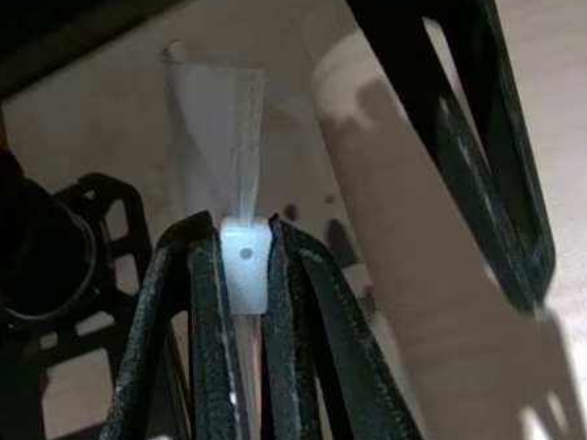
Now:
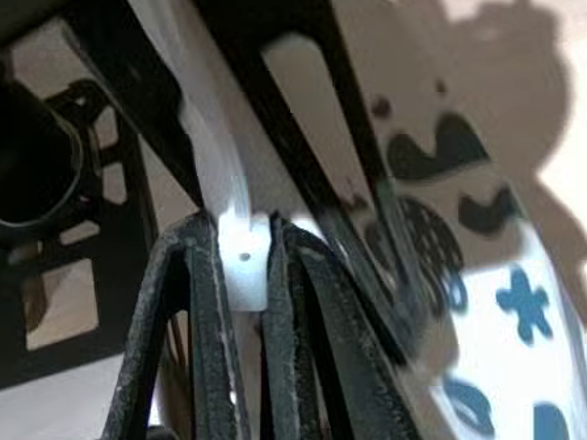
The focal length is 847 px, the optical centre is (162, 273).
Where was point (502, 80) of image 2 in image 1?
hidden
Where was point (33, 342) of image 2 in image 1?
[51, 433]
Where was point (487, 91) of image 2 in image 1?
hidden
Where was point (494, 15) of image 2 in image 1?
hidden
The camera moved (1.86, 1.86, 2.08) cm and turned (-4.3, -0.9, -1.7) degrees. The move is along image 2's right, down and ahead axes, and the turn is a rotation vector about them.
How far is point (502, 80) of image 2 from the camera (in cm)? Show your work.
In image 1: hidden, so can't triangulate
Depth by eye ≈ 34.2 cm
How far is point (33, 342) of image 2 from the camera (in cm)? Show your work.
In image 1: (51, 433)
Lens distortion: small
Without the rotation = (51, 433) rotated by (4.3, 0.9, 1.7) degrees = (62, 365)
Disparity in x = 62 - 33 = 29 px
Pixels from centre = 62 - 162 = -100 px
Depth = (focal length * move right - pixels from centre * move ahead) / disparity = (847 * 1.86 - (-100) * 2.08) / 29 = (1575.42 - (-208)) / 29 = 1783.42 / 29 = 61.5 cm
